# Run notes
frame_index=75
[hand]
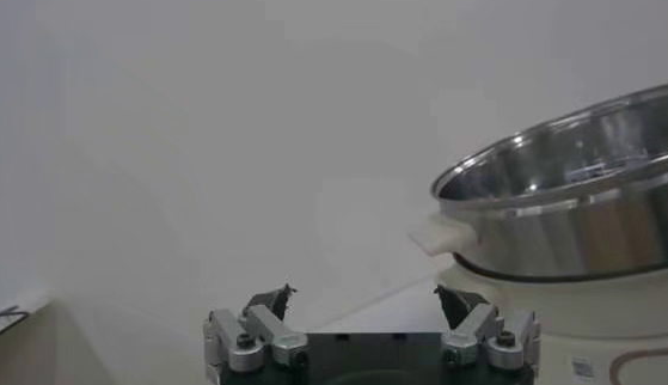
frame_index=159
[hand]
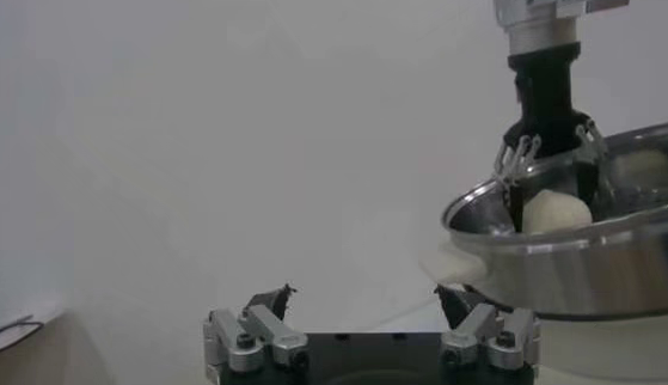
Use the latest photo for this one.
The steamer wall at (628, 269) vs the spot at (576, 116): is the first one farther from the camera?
No

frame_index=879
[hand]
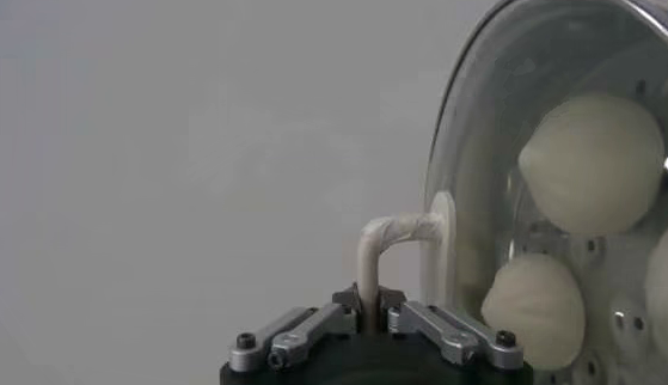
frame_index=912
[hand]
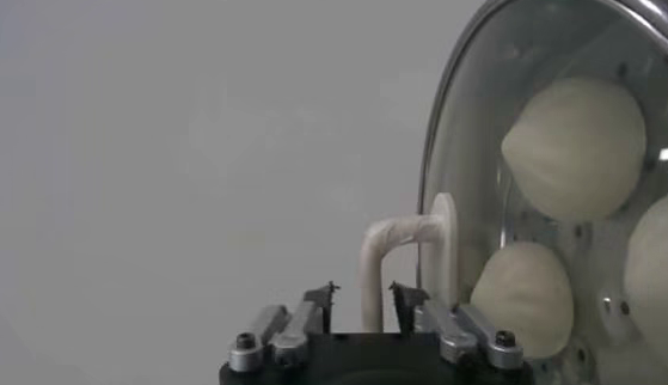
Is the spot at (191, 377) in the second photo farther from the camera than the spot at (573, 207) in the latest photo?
Yes

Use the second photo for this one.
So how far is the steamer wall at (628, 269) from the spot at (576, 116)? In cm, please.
18.3 centimetres

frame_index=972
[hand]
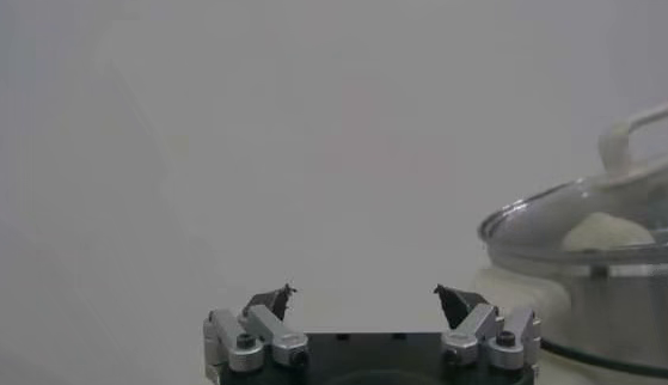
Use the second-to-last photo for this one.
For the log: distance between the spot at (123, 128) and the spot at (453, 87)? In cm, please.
43.7 centimetres

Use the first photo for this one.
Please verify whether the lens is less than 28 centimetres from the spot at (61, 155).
No

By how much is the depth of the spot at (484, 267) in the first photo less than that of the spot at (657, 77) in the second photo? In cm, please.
33.6 centimetres

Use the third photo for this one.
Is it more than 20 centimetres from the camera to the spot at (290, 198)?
Yes

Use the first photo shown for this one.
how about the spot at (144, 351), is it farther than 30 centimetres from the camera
Yes

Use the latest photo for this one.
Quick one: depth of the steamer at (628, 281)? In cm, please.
21.1 centimetres

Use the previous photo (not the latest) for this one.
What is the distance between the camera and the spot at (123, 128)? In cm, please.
51.5 centimetres

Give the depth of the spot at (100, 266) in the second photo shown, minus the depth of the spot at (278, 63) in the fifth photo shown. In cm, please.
12.0 centimetres

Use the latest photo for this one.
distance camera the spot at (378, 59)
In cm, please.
59.4 centimetres

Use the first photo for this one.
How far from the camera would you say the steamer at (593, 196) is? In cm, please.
26.8 centimetres

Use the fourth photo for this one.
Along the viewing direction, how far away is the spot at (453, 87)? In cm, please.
25.1 centimetres

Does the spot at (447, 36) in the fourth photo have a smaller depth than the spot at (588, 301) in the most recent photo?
No

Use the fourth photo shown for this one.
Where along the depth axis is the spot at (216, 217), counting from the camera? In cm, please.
51.4 centimetres

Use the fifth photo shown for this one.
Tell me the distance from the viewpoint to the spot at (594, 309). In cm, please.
22.7 centimetres

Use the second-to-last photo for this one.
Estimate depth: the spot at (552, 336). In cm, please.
22.4 centimetres

